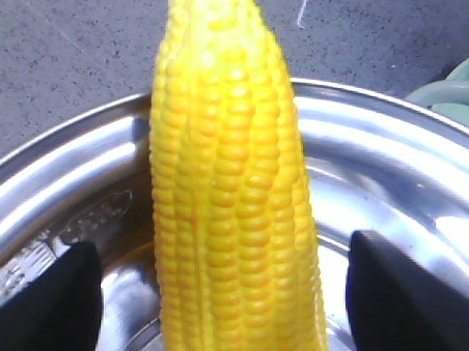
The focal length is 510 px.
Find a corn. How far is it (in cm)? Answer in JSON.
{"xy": [241, 313], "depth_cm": 11.8}
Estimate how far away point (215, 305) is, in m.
0.119
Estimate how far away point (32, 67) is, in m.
0.323
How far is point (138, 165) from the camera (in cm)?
15.9
